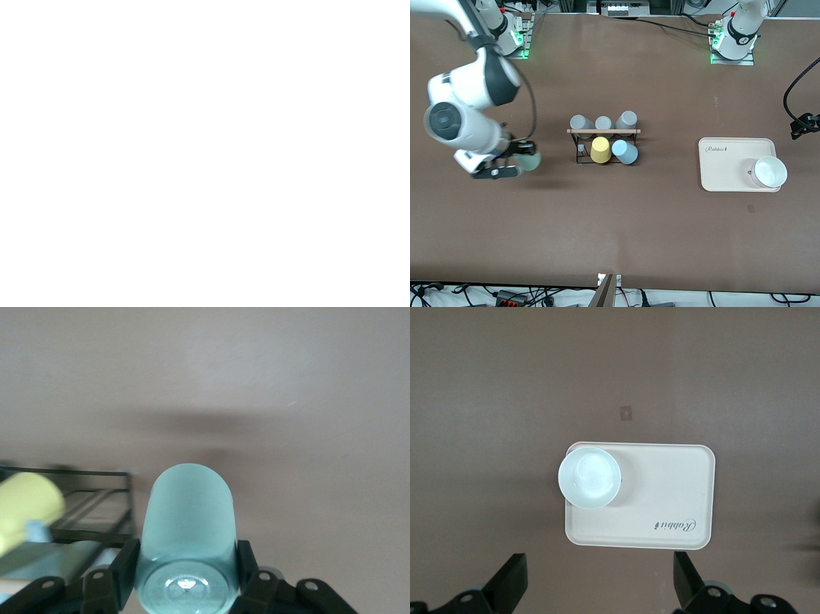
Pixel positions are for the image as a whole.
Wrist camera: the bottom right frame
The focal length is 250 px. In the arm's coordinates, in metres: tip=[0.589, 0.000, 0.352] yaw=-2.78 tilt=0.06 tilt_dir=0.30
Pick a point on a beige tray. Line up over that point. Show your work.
Beige tray: at (666, 493)
Where the gripper would land: (621, 482)
Offset right in the image: about 0.092 m
Offset up in the image: about -0.033 m
Image right, in the arm's axes = (cos(yaw), sin(yaw)) = (cos(-2.78), sin(-2.78)) = (-0.935, -0.354)
Image up, in the arm's axes = (-sin(yaw), cos(yaw)) = (0.354, -0.935)
Move = offset right * image right + offset up * image up = 0.092 * (-0.935, -0.354) + (-0.033) * (0.354, -0.935) = (-0.098, -0.002) m
New position = tip + move = (0.589, 0.000) + (-0.098, -0.002) = (0.491, -0.002) m
Distance to move = sqrt((-0.098)^2 + (-0.002)^2) = 0.098 m
Lined up before moving (within 0.02 m)? 0.098 >= 0.02, so no
